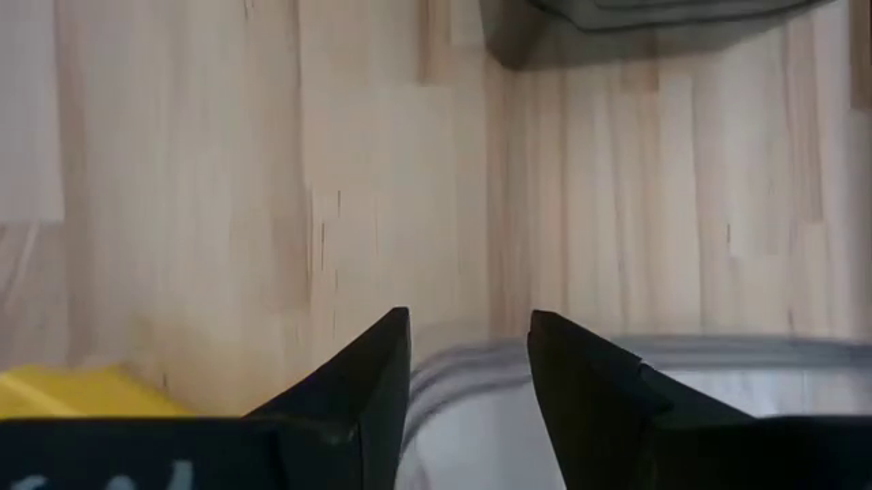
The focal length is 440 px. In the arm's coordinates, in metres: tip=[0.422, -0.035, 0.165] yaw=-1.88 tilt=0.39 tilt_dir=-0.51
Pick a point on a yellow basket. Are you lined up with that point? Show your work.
Yellow basket: at (44, 392)
Spot straight below the gripper: (428, 281)
Gap right in the image ≈ -0.183 m
Gap up in the image ≈ -0.047 m
Image right, in the arm's axes = (cos(yaw), sin(yaw)) = (cos(-1.88), sin(-1.88)) = (-0.304, -0.953)
Image up, in the arm's axes = (-sin(yaw), cos(yaw)) = (0.953, -0.304)
Move = gap right × image right + gap up × image up = -0.183 × (-0.304, -0.953) + (-0.047) × (0.953, -0.304) = (0.011, 0.189) m
New position = tip + move = (0.422, -0.035) + (0.011, 0.189) = (0.433, 0.154) m
Length of the move = √(0.011² + 0.189²) = 0.189 m
Lined up (within 0.02 m)? 0.189 ≥ 0.02, so no
